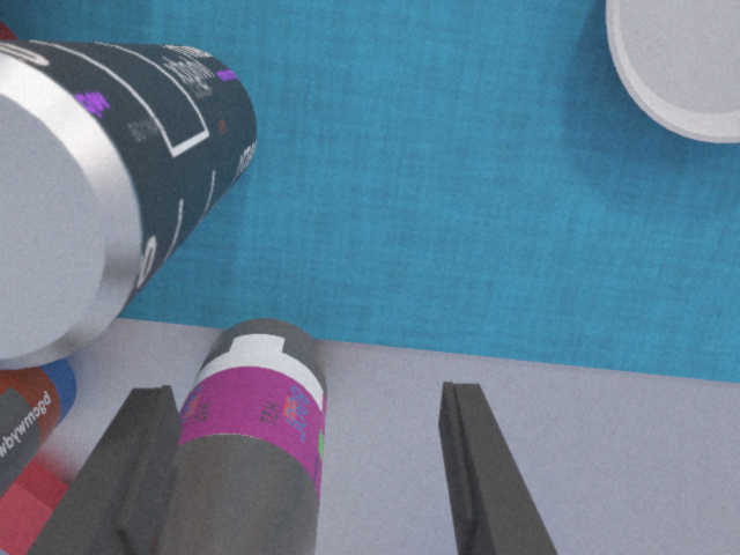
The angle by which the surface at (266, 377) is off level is 90°.
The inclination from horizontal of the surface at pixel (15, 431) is 90°.
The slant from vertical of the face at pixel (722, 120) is 40°.
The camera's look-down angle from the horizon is 69°.
